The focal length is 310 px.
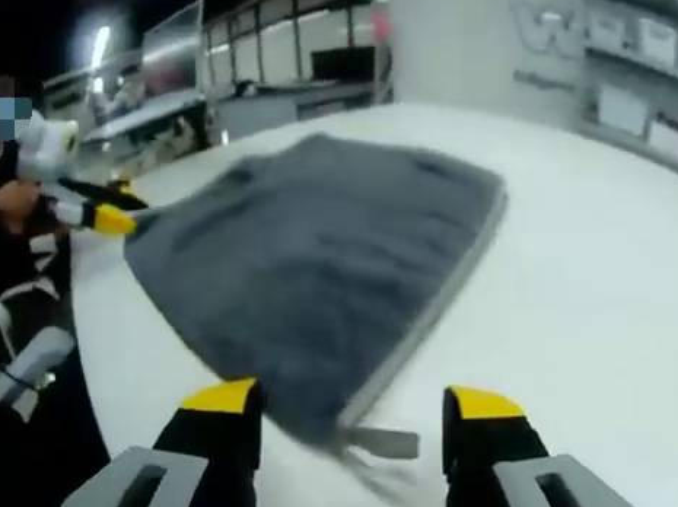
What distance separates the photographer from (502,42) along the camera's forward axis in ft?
6.11

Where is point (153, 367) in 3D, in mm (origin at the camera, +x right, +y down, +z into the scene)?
(-119, 74, 163)

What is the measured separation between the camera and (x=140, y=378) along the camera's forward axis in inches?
6.12

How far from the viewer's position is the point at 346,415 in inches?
4.94

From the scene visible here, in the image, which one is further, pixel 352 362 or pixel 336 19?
pixel 336 19

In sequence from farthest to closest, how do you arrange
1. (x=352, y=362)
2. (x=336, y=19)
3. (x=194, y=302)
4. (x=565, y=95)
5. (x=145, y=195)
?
(x=336, y=19) → (x=565, y=95) → (x=145, y=195) → (x=194, y=302) → (x=352, y=362)

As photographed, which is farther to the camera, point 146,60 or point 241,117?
point 241,117

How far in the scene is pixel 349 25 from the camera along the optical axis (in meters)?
3.19

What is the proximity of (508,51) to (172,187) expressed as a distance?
8.852 feet

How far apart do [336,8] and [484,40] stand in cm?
225.3

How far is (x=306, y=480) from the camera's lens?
11.1 cm

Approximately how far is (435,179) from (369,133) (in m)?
0.35

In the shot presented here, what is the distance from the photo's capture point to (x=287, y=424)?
134 millimetres

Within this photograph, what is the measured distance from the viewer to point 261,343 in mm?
168

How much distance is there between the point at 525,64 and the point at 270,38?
12.850ft

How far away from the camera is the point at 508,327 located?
0.571ft

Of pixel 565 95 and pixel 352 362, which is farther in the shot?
pixel 565 95

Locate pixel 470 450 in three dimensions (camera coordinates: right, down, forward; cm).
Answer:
(3.3, 5.0, 6.1)

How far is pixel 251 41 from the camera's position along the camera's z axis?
13.934ft

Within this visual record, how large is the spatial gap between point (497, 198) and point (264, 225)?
0.797ft

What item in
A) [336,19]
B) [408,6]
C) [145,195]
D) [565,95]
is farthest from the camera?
[336,19]

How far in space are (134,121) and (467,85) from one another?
2.66 metres

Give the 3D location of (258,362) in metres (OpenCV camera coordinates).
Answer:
(-0.044, 0.059, 0.158)
